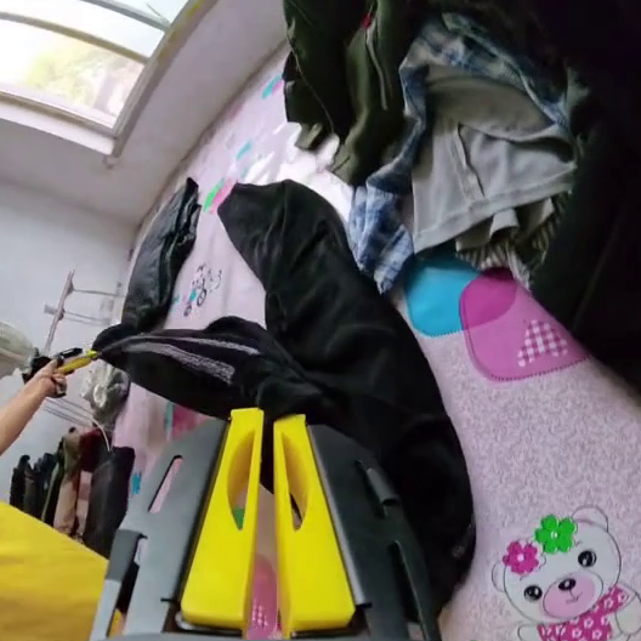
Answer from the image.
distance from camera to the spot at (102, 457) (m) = 1.022
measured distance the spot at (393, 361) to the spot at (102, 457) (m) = 1.186
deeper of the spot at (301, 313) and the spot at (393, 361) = spot at (301, 313)
